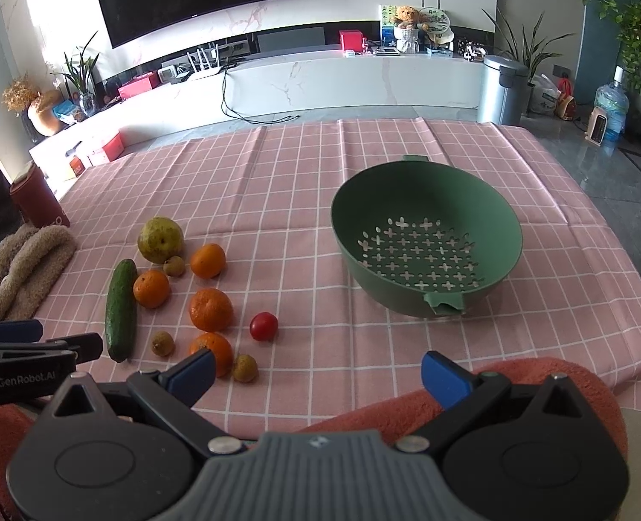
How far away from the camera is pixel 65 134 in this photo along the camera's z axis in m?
1.570

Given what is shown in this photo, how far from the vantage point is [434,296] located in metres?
0.229

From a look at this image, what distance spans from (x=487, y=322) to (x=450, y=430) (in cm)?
28.1

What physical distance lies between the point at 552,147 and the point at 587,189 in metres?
0.385

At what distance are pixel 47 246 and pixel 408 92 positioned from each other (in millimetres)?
1779

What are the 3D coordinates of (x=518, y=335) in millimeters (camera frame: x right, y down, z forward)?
(208, 76, 282)

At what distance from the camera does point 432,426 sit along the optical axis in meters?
0.061

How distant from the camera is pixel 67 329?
33.9cm

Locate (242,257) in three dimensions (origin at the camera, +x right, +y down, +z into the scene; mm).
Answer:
(-96, -4, 391)

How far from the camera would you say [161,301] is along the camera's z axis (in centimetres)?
34.4

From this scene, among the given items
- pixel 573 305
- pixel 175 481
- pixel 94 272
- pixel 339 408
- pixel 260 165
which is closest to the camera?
pixel 175 481

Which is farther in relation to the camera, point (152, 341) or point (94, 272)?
point (94, 272)

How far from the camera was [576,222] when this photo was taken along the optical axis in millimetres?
383

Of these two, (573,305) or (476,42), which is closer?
(573,305)

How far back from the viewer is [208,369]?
11.6 cm

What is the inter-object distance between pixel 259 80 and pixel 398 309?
1.667 m

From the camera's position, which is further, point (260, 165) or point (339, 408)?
point (260, 165)

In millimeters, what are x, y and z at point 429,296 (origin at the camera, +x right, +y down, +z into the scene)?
(82, 26, 230)

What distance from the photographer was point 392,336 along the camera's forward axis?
0.990ft

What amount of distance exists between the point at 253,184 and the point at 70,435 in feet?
1.581

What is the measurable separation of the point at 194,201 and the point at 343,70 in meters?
1.410

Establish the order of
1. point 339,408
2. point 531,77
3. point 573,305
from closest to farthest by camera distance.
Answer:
point 339,408 < point 573,305 < point 531,77

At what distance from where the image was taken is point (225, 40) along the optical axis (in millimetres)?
1535
